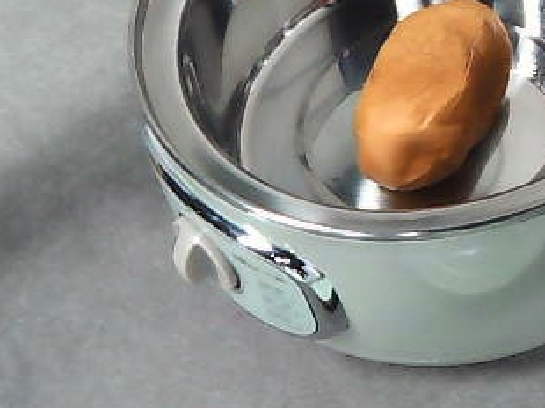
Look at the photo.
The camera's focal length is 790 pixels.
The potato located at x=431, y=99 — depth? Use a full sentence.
The range from the camera to the potato located at x=431, y=99 is 12.9 in.
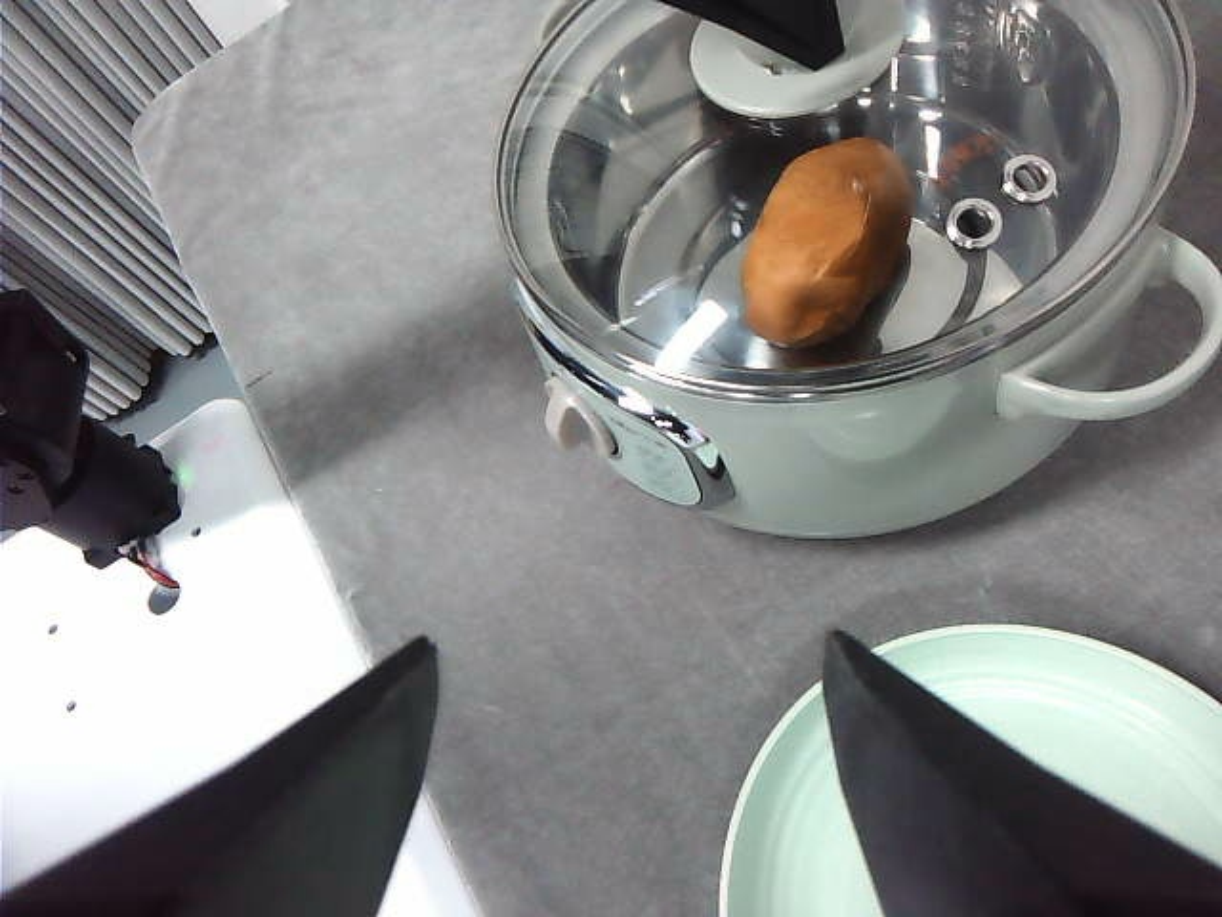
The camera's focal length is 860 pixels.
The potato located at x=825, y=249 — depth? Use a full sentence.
The range from the camera to the potato located at x=825, y=249 is 12.9 in.
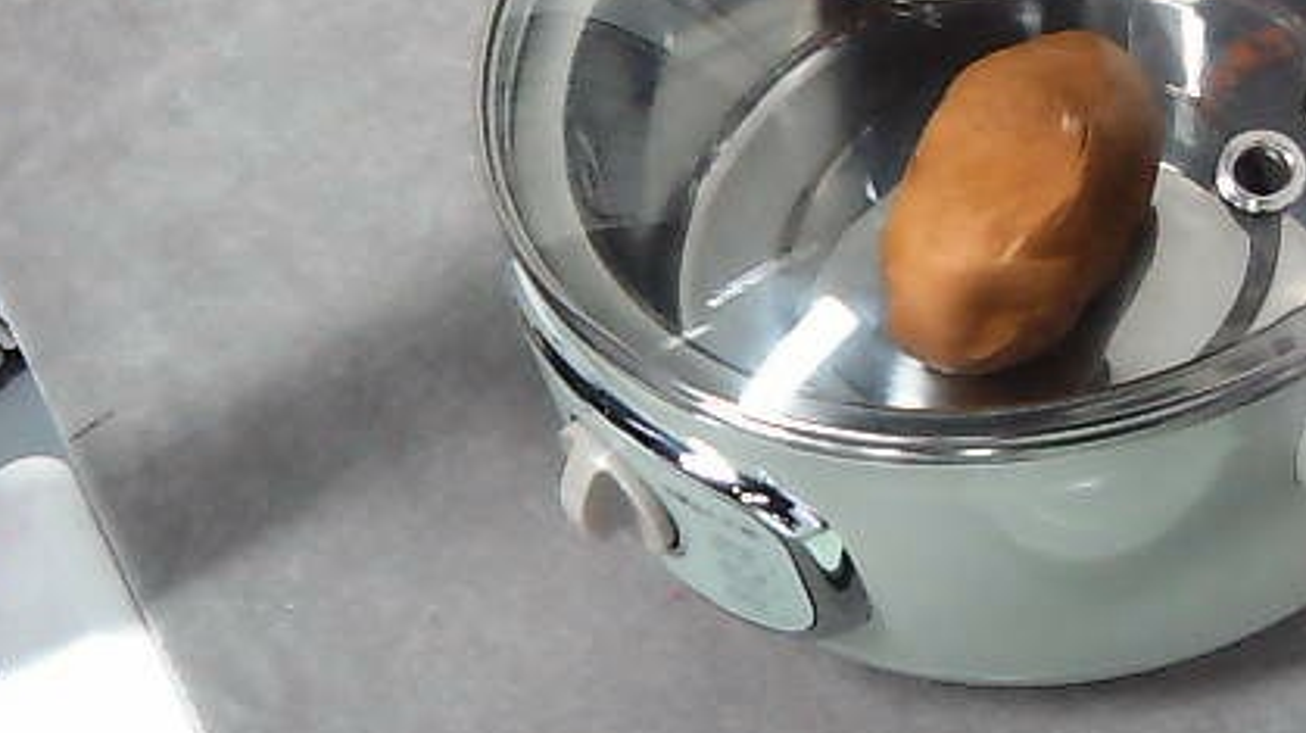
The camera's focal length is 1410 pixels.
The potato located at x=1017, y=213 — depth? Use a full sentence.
The range from the camera to the potato located at x=1017, y=213 is 12.9 in.
